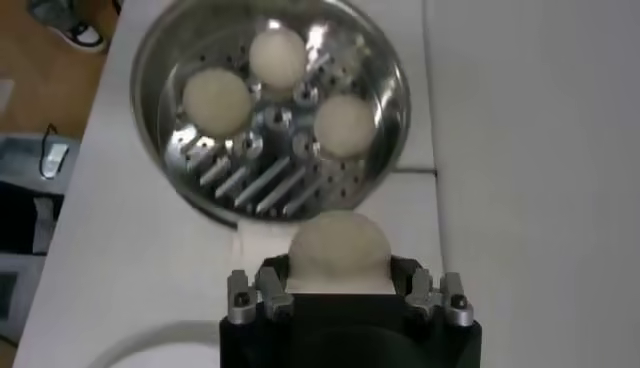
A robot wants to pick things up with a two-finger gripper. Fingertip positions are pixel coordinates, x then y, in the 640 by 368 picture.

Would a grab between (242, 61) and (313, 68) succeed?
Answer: Yes

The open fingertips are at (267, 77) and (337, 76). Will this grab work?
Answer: No

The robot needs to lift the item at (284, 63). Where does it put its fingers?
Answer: [[242, 58], [313, 68]]

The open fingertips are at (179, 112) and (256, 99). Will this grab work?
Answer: Yes

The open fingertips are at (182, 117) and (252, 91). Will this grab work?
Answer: Yes

